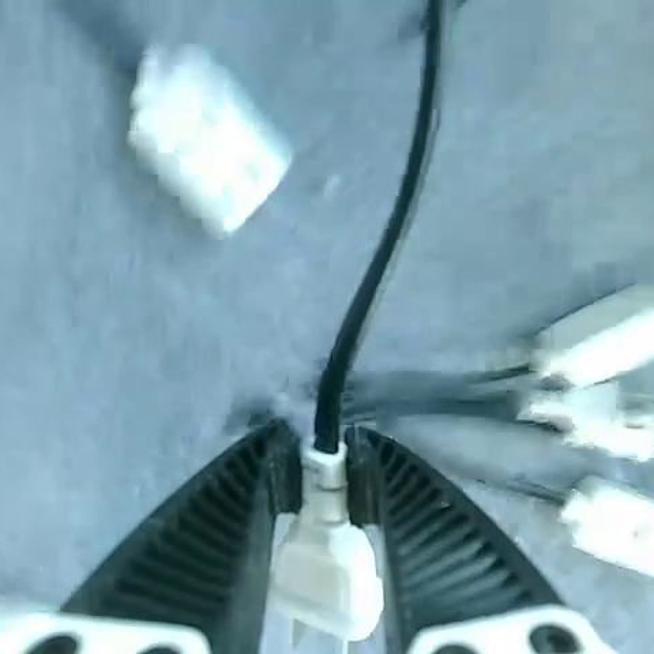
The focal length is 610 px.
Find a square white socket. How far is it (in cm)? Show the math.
Pixel: (627, 523)
Endpoints: (609, 561), (639, 493)
Apparent span = sqrt((639 - 609)**2 + (561 - 493)**2) = 74 px
Actual span ~ 3.3 cm
Distance = focal length * actual span / apparent span = 610 * 3.3 / 74 = 27.2 cm
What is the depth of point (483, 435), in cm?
26.7
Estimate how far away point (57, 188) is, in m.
0.220
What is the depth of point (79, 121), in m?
0.216
